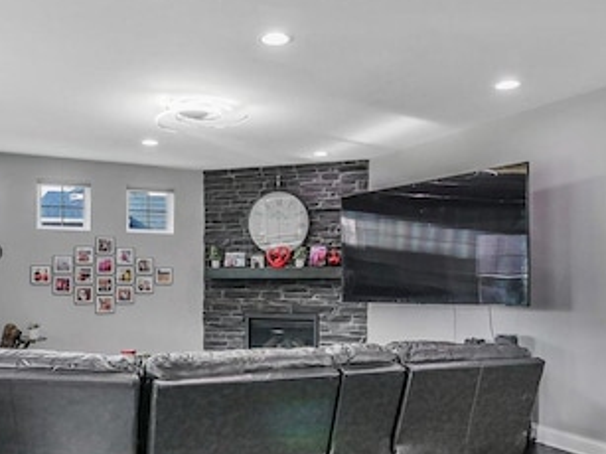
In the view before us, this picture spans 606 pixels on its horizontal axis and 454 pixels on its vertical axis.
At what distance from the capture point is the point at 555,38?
11.8 ft

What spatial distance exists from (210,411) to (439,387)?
47.2 inches

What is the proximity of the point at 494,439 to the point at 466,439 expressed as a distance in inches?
7.6

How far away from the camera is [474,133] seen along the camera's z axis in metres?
5.47

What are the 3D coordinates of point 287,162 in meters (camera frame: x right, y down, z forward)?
(-0.21, -0.72, 6.85)

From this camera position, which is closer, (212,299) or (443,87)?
(443,87)

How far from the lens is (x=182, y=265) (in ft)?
22.8

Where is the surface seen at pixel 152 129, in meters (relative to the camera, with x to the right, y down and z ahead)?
(-1.39, -0.87, 5.26)

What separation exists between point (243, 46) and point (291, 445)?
230 centimetres

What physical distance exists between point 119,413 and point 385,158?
15.6 ft

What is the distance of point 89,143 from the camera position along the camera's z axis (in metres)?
5.76

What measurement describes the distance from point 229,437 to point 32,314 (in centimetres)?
454

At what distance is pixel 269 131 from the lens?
548cm

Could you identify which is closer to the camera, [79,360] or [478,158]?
[79,360]

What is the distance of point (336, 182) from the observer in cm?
679

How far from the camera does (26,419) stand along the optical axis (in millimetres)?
2271

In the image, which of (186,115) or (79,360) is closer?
(79,360)

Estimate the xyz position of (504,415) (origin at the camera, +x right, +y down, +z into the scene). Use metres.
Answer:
(1.08, 1.04, 3.15)

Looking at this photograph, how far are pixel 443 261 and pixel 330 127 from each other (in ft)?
5.20

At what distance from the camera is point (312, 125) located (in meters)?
5.32

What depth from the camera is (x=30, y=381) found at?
7.40ft

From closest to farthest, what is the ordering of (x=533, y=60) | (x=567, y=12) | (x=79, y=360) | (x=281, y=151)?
(x=79, y=360) < (x=567, y=12) < (x=533, y=60) < (x=281, y=151)

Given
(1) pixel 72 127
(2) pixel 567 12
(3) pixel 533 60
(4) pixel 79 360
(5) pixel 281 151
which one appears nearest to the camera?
(4) pixel 79 360
